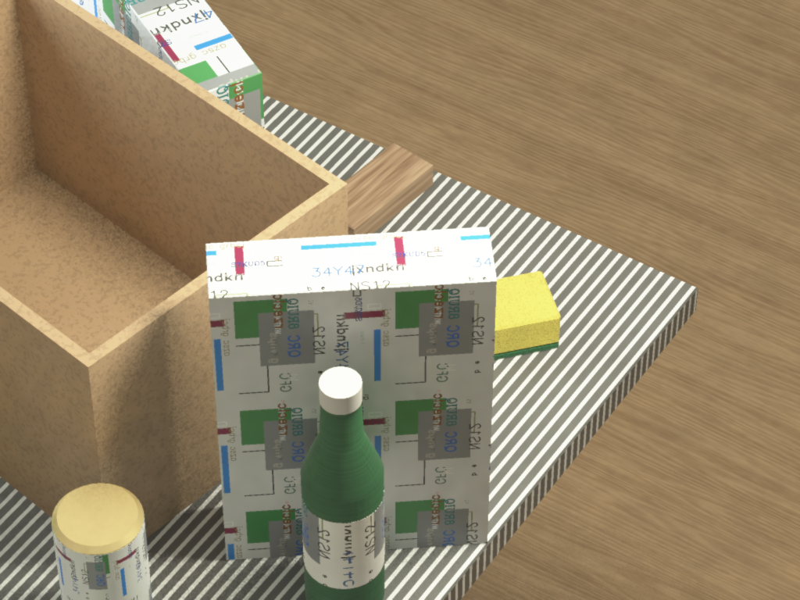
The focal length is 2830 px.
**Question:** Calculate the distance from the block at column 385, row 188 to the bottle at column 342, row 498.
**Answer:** 0.46 meters

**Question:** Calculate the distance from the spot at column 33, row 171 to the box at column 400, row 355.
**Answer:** 0.57 meters

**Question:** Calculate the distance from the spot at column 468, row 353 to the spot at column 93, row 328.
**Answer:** 0.43 meters

